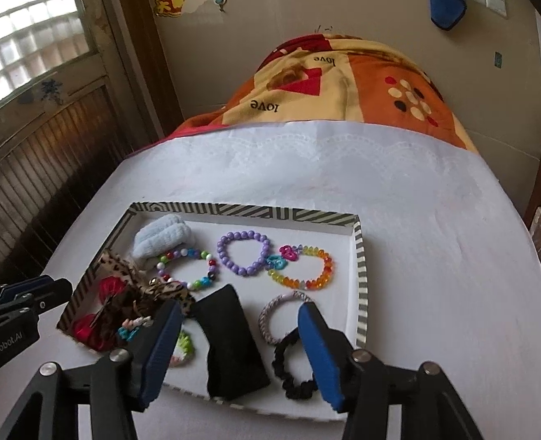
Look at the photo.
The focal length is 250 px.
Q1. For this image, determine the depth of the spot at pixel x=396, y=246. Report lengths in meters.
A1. 0.302m.

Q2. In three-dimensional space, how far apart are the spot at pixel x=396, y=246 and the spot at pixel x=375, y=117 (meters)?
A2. 0.236m.

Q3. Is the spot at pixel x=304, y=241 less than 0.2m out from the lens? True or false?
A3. False.

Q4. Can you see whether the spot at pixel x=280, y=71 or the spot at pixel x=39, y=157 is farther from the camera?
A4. The spot at pixel x=280, y=71.

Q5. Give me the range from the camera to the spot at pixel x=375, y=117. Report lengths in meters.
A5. 0.399m.

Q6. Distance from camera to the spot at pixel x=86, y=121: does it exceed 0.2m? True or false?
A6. True.

